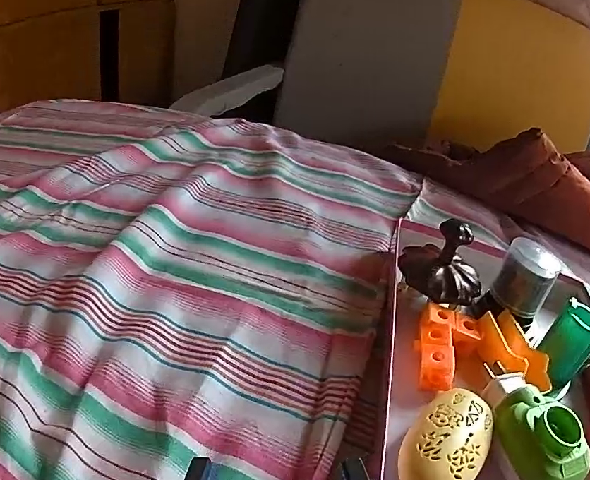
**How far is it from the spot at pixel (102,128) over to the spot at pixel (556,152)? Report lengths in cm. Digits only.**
56.9

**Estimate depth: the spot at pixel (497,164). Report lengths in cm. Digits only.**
45.5

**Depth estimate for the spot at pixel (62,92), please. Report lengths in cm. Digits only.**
94.4

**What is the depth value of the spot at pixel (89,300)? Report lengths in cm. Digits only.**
25.8

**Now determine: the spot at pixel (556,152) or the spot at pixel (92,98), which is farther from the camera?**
spot at pixel (92,98)

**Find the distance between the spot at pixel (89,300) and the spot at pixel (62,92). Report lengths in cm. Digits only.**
92.3

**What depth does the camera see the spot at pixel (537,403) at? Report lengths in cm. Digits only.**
19.5

